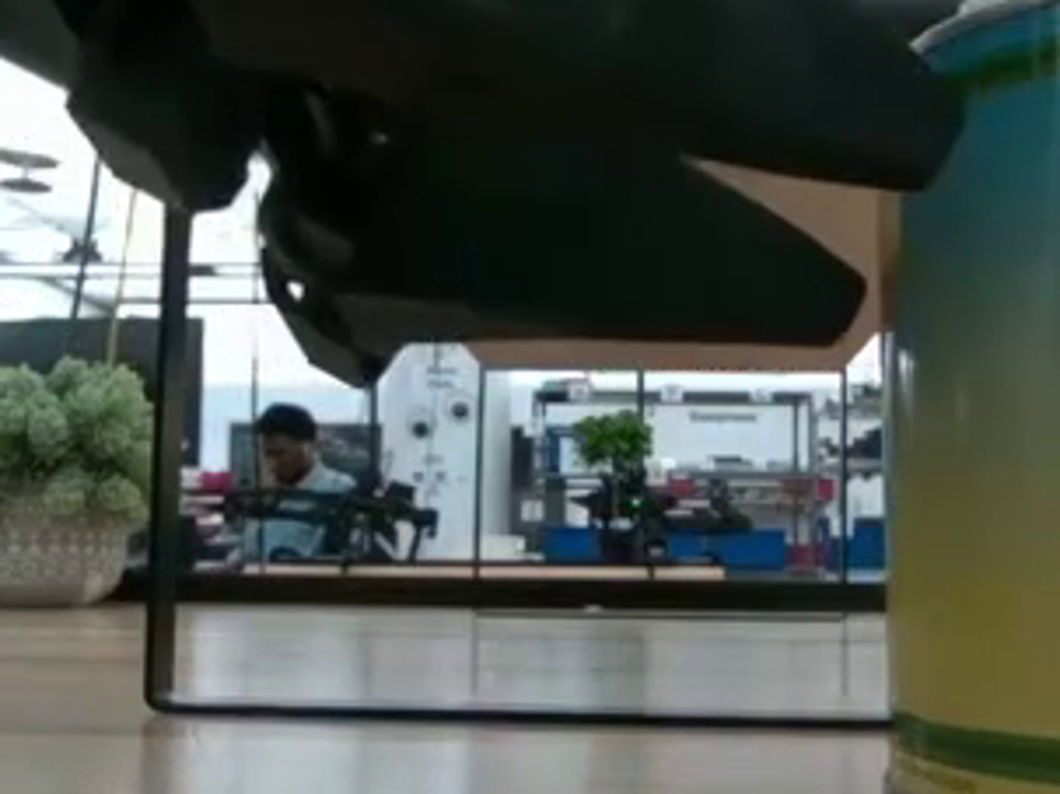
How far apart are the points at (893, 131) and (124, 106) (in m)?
0.100
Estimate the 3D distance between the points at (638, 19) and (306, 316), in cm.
10.3
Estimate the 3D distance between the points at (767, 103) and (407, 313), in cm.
8.0
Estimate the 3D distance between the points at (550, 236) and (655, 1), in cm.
6.0
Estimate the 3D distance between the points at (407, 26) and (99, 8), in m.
0.050
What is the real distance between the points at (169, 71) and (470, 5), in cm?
7.2
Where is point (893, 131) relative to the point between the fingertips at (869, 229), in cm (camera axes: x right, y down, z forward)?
-0.4, -0.6, -2.5
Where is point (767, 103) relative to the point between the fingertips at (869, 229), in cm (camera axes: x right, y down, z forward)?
-1.8, -0.8, -2.9
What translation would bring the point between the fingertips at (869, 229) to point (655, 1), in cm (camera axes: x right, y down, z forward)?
-2.9, -1.8, -3.0
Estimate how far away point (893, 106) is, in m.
0.122
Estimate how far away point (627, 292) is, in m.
0.168
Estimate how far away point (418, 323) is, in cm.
18.4
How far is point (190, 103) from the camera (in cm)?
16.3
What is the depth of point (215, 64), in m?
0.171
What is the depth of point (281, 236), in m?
0.186
